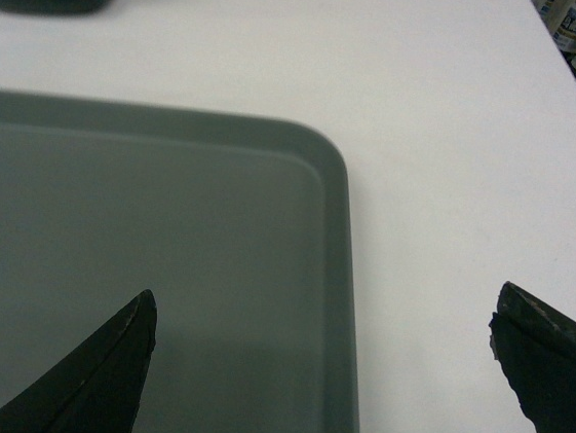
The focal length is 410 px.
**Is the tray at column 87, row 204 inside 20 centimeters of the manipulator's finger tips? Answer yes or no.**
Yes

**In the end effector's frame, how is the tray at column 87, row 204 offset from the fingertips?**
10.4 centimeters to the left, 2.8 centimeters down, 9.2 centimeters forward

